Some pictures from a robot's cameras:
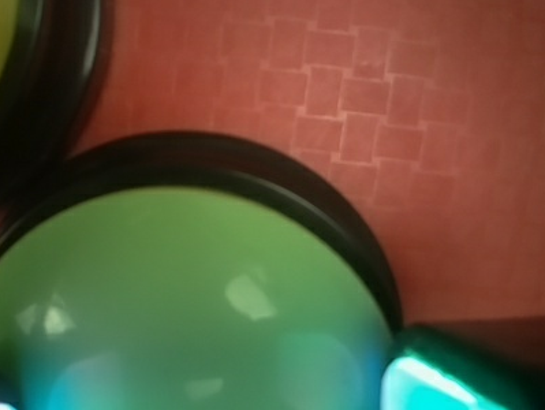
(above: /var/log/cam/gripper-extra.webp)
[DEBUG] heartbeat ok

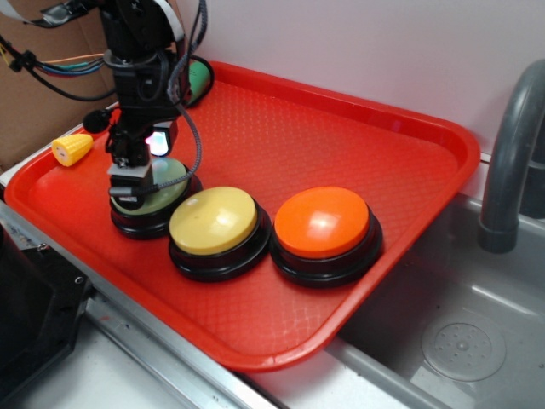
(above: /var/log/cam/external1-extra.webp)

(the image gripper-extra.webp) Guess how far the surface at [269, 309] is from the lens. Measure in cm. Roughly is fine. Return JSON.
{"estimate_cm": 6}

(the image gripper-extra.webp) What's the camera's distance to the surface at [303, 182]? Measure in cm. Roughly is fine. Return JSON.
{"estimate_cm": 8}

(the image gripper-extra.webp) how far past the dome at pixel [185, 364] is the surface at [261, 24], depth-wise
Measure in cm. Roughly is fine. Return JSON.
{"estimate_cm": 3}

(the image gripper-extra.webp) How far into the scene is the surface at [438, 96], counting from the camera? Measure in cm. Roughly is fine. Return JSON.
{"estimate_cm": 10}

